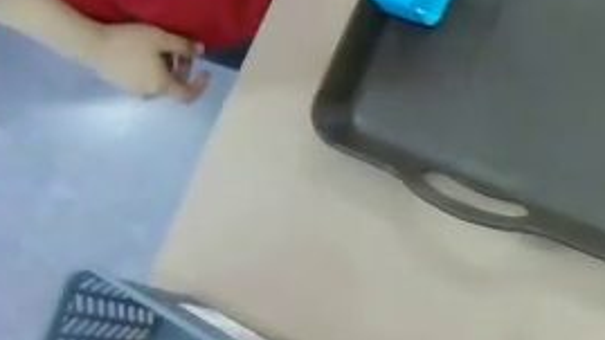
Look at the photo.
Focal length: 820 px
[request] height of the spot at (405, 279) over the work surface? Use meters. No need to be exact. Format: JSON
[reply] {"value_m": 0.00}
